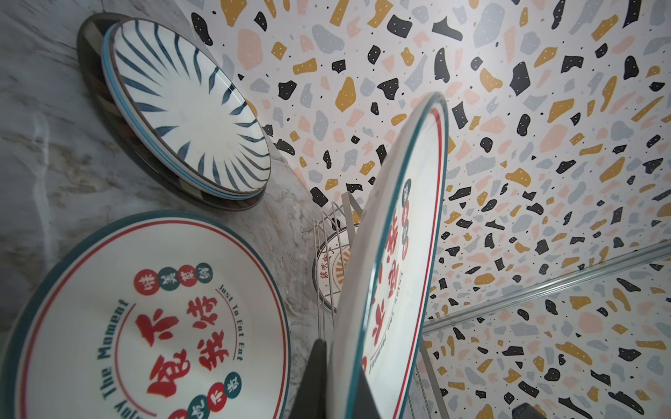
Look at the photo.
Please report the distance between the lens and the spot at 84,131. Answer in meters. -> 0.191
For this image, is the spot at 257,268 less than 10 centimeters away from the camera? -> no
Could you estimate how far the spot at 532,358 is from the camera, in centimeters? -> 73.2
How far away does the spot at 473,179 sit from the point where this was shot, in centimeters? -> 61.9
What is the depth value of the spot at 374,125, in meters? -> 0.546
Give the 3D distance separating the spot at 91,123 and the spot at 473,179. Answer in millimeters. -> 714
